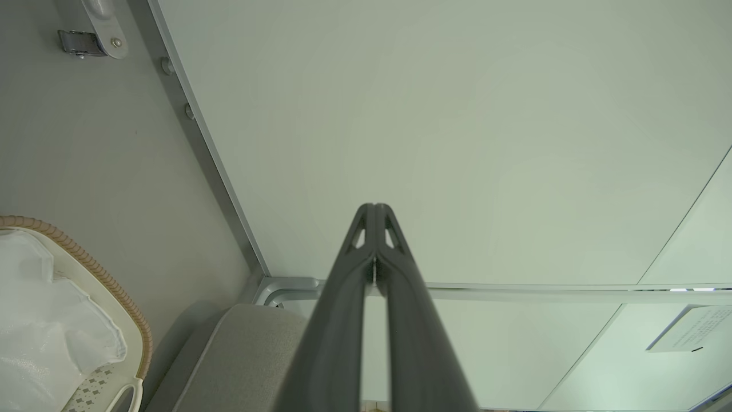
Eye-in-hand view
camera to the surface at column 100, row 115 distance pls 463 millimetres
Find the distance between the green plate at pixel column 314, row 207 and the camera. This photo doesn't show any green plate.
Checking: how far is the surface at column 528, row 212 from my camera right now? 682 millimetres
